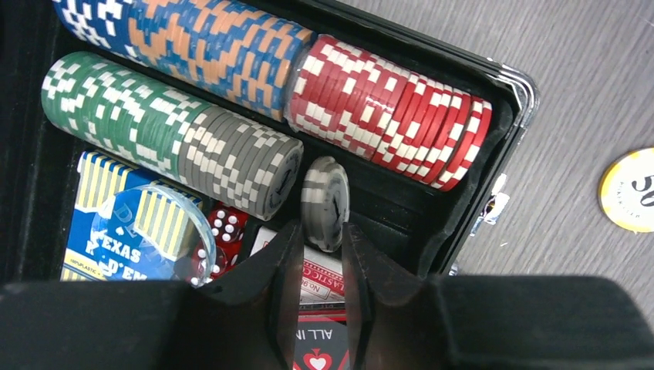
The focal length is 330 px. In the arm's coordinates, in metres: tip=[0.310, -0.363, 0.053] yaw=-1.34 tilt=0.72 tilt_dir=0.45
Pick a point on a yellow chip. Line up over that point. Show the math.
Yellow chip: at (628, 179)
Going straight down, the gripper lands at: (319, 227)
Offset right in the picture ≈ 0.138 m
Offset up in the picture ≈ 0.021 m
Picture right, in the arm's axes = (cos(yaw), sin(yaw)) = (cos(-1.34), sin(-1.34)) = (0.229, -0.973)
Picture up, in the arm's axes = (-sin(yaw), cos(yaw)) = (0.973, 0.229)
Move = offset right * picture right + offset up * picture up = 0.138 * (0.229, -0.973) + 0.021 * (0.973, 0.229) = (0.052, -0.129) m
New position = tip + move = (0.310, -0.363) + (0.052, -0.129) = (0.362, -0.492) m
Length of the move = sqrt(0.052^2 + (-0.129)^2) = 0.139 m
Lined up already (within 0.02 m)? 0.139 >= 0.02, so no
